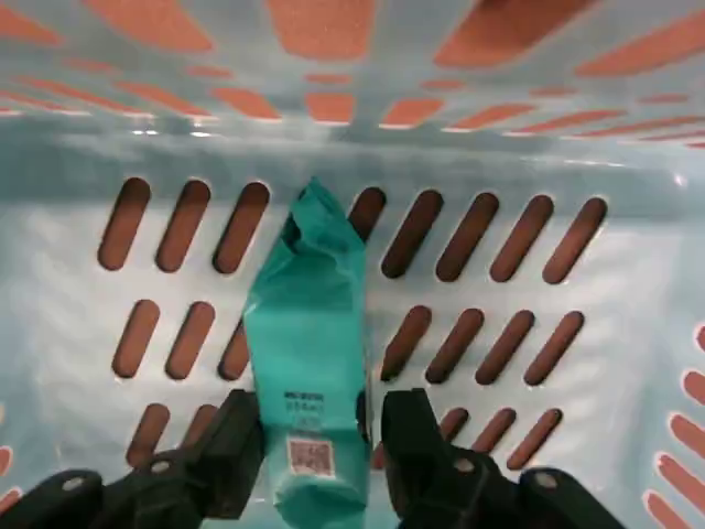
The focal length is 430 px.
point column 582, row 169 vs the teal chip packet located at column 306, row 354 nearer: The teal chip packet located at column 306, row 354
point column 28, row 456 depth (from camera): 0.171 meters
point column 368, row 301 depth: 0.173 meters
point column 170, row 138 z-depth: 0.151 meters
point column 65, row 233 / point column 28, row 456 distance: 0.093 meters
